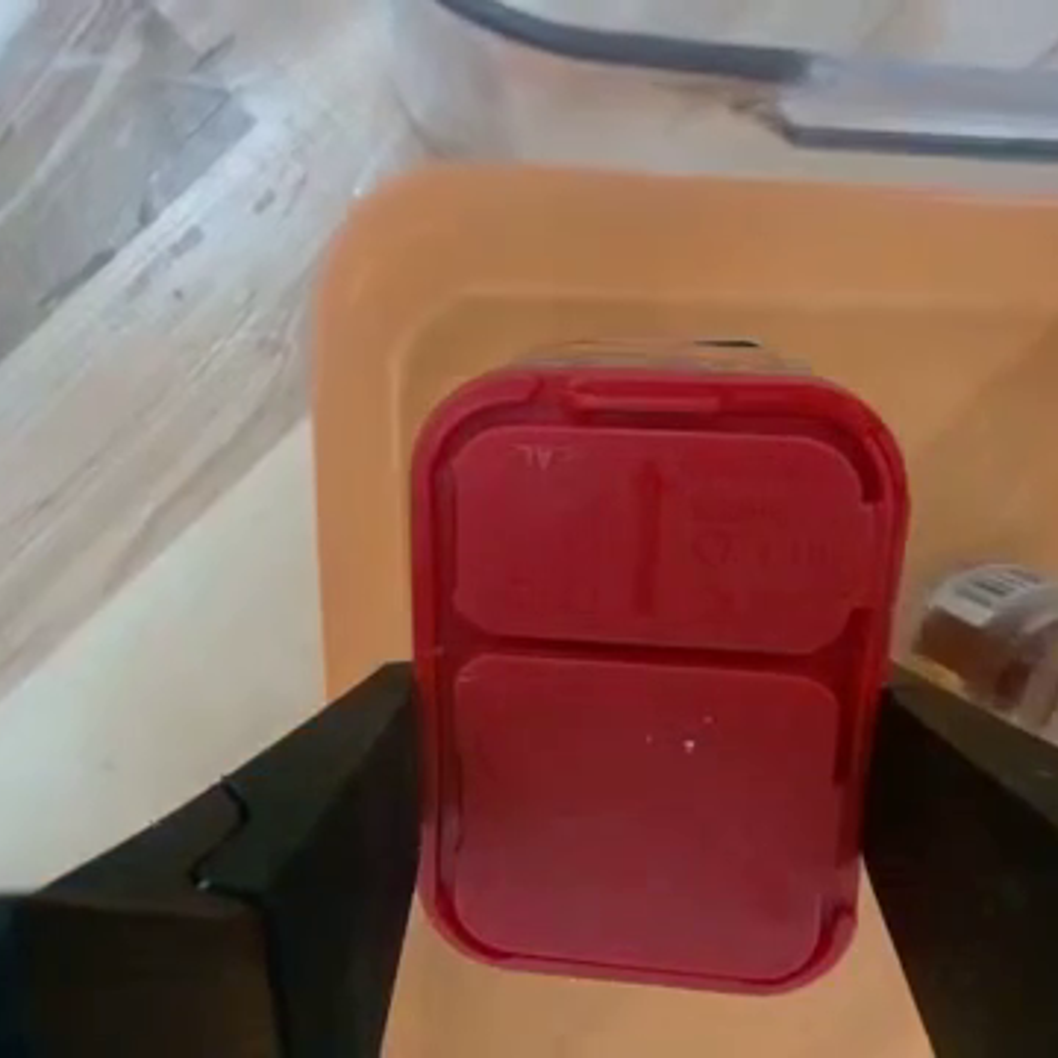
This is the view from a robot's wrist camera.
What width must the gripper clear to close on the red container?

0.046 meters

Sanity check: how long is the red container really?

0.065 meters

